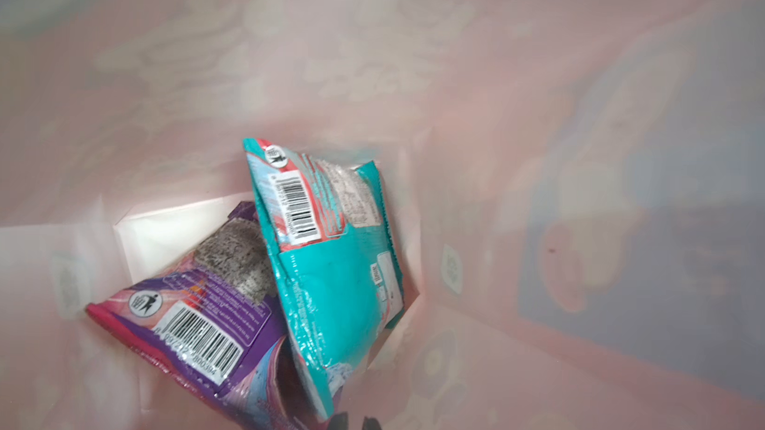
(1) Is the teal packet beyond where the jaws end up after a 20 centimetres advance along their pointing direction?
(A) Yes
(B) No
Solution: (B) No
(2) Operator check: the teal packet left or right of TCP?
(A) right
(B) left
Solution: (B) left
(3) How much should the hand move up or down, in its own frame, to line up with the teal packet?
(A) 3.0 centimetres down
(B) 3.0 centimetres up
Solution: (B) 3.0 centimetres up
